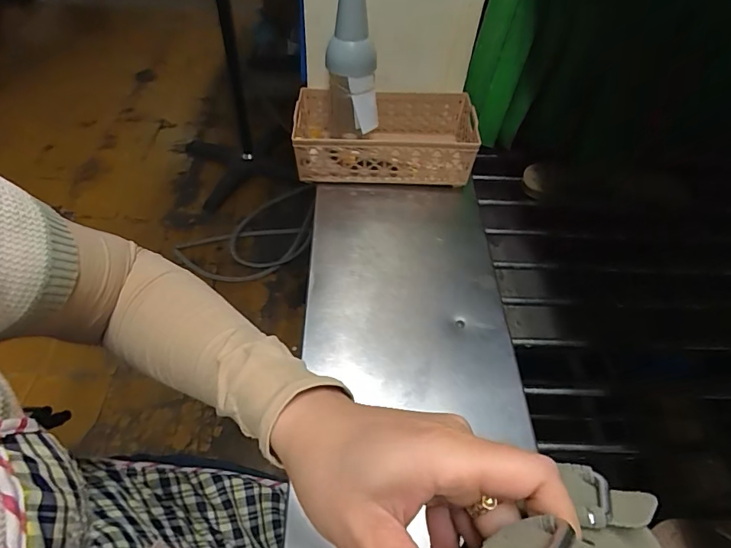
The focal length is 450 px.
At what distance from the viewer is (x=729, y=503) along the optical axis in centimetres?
47.7

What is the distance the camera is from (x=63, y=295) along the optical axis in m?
0.266

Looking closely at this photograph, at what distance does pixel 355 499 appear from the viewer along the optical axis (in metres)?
0.179

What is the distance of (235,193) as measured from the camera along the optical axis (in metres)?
1.809

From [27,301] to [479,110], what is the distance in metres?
0.637

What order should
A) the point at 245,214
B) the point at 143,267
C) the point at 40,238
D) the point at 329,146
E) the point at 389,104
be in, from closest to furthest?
the point at 40,238
the point at 143,267
the point at 329,146
the point at 389,104
the point at 245,214

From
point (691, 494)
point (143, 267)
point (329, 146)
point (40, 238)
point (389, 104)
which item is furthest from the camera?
point (389, 104)

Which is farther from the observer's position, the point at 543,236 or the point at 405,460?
the point at 543,236

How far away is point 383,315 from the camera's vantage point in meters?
0.527

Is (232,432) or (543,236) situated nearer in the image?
(543,236)

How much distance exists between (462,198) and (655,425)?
386mm

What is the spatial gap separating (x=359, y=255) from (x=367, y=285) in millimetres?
50

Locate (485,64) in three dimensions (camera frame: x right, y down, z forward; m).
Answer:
(0.179, -0.312, 0.676)

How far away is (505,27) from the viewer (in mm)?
648

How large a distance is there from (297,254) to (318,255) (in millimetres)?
1033

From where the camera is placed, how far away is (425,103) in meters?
0.719

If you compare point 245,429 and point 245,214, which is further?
point 245,214

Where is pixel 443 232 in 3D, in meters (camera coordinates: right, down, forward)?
(0.109, -0.058, 0.634)

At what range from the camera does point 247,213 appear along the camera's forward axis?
1796 millimetres

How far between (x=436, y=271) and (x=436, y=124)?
0.304m

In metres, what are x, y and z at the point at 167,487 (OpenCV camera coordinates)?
(-0.194, 0.210, 0.444)

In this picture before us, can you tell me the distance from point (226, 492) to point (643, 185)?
0.758 metres

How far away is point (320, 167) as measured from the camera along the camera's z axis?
656mm
